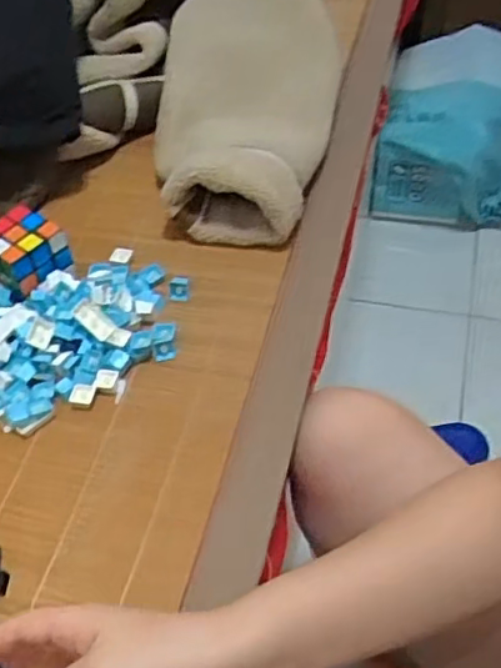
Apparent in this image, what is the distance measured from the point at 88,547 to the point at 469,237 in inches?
43.05

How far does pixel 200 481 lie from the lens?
1.707ft

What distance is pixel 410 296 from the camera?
126.7 cm

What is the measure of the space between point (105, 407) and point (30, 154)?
0.310 meters

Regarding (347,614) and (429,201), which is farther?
(429,201)

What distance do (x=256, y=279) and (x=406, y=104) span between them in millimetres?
834

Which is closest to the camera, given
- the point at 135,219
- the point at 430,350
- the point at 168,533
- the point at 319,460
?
the point at 168,533

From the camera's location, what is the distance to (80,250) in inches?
27.45

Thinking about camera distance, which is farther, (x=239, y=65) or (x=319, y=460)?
(x=239, y=65)

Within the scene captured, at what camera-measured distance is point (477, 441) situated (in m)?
1.054

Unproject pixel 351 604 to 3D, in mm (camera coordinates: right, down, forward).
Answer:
(54, 145, 367)

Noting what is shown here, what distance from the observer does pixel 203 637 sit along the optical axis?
0.342 meters

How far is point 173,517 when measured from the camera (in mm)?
497

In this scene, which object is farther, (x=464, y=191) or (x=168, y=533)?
(x=464, y=191)

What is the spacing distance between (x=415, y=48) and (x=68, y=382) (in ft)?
3.691

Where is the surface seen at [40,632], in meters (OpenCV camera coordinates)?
(-0.114, 0.162, 0.364)

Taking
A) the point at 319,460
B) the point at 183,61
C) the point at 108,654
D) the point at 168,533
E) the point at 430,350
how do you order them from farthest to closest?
the point at 430,350, the point at 183,61, the point at 319,460, the point at 168,533, the point at 108,654

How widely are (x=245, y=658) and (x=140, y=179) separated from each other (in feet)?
1.823

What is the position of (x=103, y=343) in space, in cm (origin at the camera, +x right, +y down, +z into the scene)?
(-12.5, 0.9, 59.3)

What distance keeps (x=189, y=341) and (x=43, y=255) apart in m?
0.153

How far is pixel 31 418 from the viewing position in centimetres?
54.8

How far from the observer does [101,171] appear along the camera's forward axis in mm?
786

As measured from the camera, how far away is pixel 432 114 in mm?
1363
